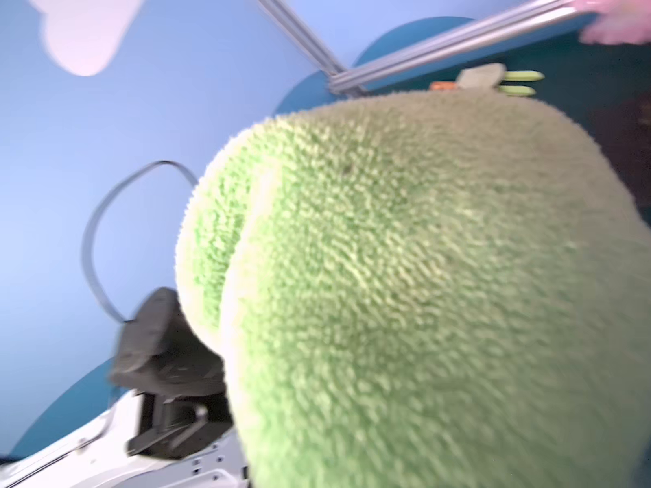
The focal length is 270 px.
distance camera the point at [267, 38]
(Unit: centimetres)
67.7 centimetres
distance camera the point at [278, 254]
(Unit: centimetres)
5.5 centimetres
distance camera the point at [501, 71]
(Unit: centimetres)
46.3 centimetres
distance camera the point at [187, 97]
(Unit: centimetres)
61.1 centimetres
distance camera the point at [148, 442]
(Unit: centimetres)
23.6 centimetres
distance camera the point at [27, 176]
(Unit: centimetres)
49.2 centimetres
